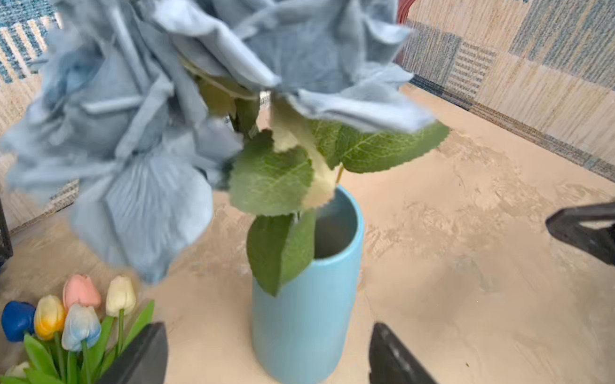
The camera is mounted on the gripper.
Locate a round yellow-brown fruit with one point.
I can't see the round yellow-brown fruit here.

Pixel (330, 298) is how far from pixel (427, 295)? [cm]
About 24.8 centimeters.

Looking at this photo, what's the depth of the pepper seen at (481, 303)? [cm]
This photo doesn't show any pepper.

